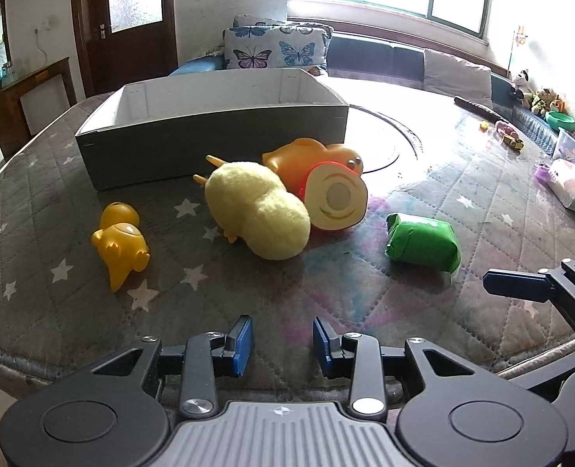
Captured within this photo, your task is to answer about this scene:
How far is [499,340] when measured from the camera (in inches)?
6.47

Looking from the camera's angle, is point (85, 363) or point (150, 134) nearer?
point (85, 363)

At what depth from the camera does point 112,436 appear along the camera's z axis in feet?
0.136

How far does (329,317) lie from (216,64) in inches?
65.28

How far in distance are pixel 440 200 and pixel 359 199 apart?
118 millimetres

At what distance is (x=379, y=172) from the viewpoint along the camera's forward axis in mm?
315

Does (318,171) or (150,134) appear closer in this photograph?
(318,171)

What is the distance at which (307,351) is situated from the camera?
165mm

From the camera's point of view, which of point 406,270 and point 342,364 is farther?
point 406,270

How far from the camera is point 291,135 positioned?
279 mm

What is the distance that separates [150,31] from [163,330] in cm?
247.3

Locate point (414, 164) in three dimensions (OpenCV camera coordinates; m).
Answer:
(0.160, -0.089, 0.340)

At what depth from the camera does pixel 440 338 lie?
169mm

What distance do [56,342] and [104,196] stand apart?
0.555 feet

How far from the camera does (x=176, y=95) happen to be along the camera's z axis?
15.07 inches

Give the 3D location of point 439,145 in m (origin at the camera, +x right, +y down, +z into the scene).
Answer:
(0.232, -0.139, 0.393)

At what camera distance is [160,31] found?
1714 mm

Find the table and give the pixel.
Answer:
(26,196)
